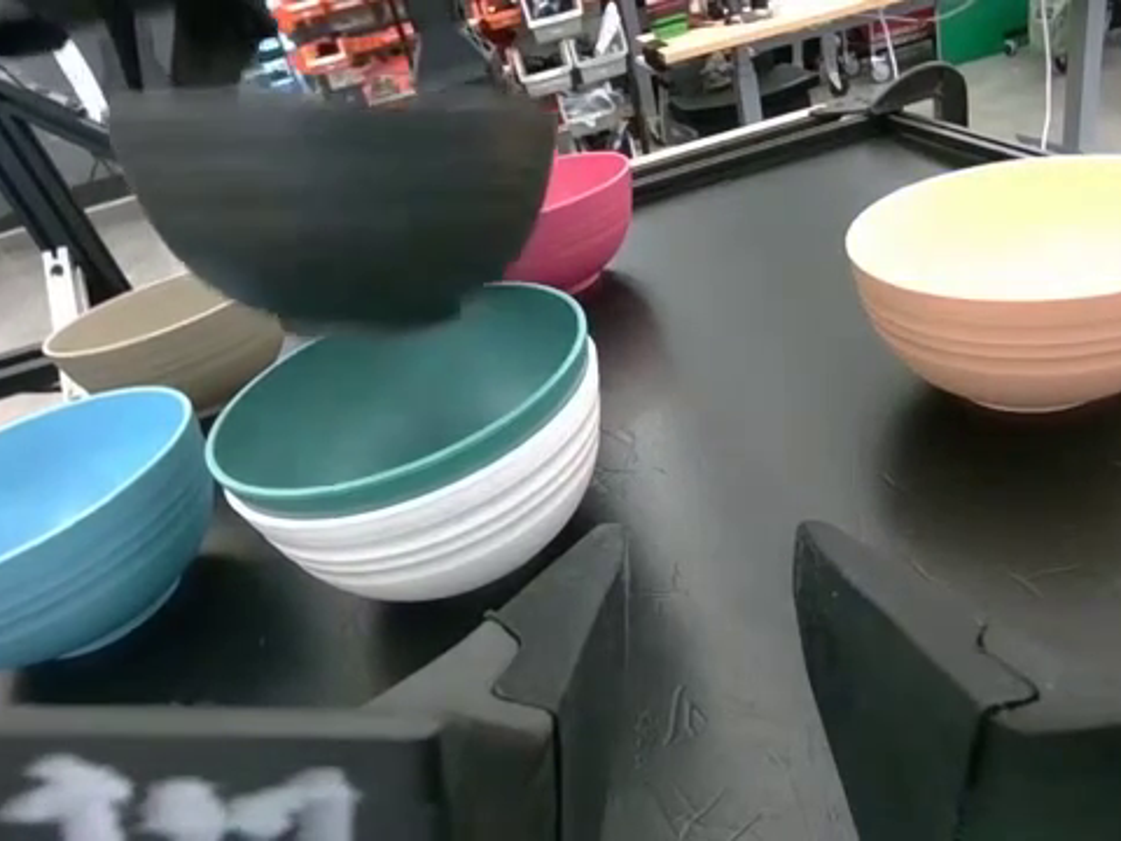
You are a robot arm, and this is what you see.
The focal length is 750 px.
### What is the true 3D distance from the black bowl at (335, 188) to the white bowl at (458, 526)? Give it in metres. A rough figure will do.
0.11 m

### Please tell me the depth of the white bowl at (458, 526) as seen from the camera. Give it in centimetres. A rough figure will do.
25 cm

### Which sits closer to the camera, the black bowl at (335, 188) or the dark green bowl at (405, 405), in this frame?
the black bowl

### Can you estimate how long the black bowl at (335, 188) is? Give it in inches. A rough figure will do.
5 in

